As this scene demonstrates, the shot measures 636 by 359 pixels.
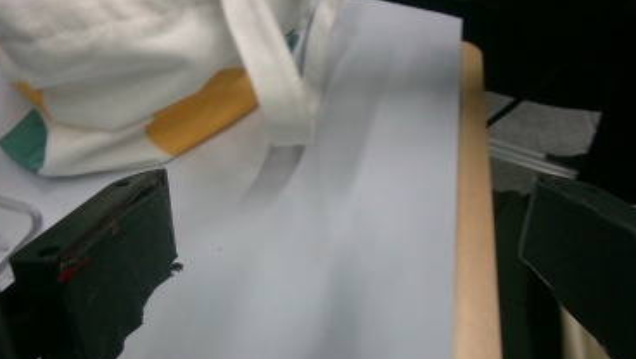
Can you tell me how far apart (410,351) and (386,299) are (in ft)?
0.091

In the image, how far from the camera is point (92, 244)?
0.203ft

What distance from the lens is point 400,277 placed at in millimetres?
213

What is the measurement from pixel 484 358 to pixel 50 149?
10.11 inches

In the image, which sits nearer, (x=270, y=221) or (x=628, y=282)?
(x=628, y=282)

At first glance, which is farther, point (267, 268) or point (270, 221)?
point (270, 221)

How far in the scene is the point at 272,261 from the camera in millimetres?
209

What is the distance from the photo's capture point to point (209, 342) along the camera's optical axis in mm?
176

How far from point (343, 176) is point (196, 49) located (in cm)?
12.3

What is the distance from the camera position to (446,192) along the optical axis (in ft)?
0.858

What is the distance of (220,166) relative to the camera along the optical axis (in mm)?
252

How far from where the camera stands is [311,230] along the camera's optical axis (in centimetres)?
22.6

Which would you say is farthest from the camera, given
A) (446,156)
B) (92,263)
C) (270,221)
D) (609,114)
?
(609,114)

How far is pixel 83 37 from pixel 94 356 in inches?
6.14

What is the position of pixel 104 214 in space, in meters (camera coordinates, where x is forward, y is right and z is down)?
(0.068, -0.039, 0.007)

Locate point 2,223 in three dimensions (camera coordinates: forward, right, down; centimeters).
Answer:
(20.3, -17.4, 2.4)

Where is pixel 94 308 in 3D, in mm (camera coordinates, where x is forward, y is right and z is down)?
(63, -38, 22)

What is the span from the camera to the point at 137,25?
0.177m

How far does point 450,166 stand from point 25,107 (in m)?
0.314

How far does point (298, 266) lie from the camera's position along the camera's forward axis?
0.209 meters

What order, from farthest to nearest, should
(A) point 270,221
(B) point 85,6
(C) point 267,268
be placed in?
(A) point 270,221
(C) point 267,268
(B) point 85,6

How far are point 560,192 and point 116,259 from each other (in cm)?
9.1

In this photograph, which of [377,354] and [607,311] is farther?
[377,354]
